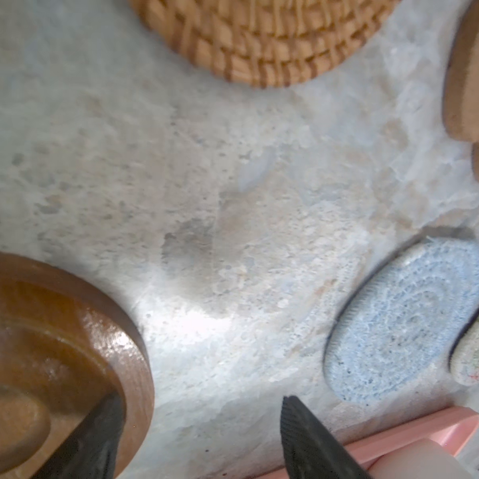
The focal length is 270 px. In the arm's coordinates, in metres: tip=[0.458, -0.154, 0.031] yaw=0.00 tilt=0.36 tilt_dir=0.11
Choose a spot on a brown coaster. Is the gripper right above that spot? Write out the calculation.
Brown coaster: at (262, 44)
Where the gripper would land: (183, 366)
Gap right in the image ≈ 0.020 m
Gap up in the image ≈ 0.103 m
Image right, in the arm's axes = (cos(yaw), sin(yaw)) = (cos(0.00), sin(0.00)) = (1.000, 0.000)
Image up, in the arm's axes = (-sin(yaw), cos(yaw)) = (0.000, 1.000)
Move = gap right × image right + gap up × image up = 0.020 × (1.000, 0.000) + 0.103 × (0.000, 1.000) = (0.020, 0.103) m
Target = tip + move = (0.458, -0.154) + (0.020, 0.103) = (0.478, -0.051) m
Length of the move = √(0.020² + 0.103²) = 0.105 m
Lined up (within 0.02 m)? 0.105 ≥ 0.02, so no
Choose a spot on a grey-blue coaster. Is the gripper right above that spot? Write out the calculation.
Grey-blue coaster: at (403, 318)
Where the gripper would land: (183, 366)
Gap right in the image ≈ 0.121 m
Gap up in the image ≈ -0.003 m
Image right, in the arm's axes = (cos(yaw), sin(yaw)) = (cos(0.00), sin(0.00)) = (1.000, 0.000)
Image up, in the arm's axes = (-sin(yaw), cos(yaw)) = (0.000, 1.000)
Move = gap right × image right + gap up × image up = 0.121 × (1.000, 0.000) + (-0.003) × (0.000, 1.000) = (0.121, -0.003) m
Target = tip + move = (0.458, -0.154) + (0.121, -0.003) = (0.579, -0.157) m
Length of the move = √(0.121² + (-0.003)²) = 0.121 m
Lined up (within 0.02 m)? 0.121 ≥ 0.02, so no
